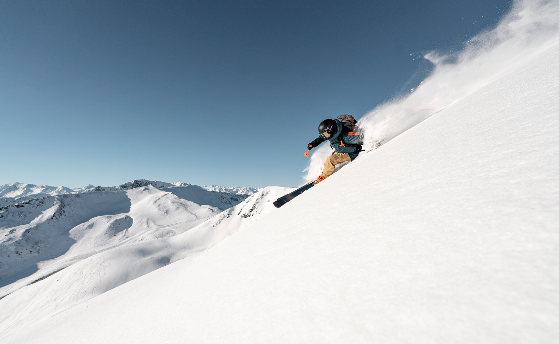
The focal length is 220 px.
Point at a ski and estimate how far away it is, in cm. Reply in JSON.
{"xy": [292, 195], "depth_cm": 410.9}
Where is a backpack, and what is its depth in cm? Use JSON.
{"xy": [348, 128], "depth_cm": 381.1}
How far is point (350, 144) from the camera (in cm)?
386.2
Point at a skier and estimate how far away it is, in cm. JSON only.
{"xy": [338, 142], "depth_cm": 380.5}
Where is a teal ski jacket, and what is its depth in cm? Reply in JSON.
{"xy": [345, 140], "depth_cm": 381.3}
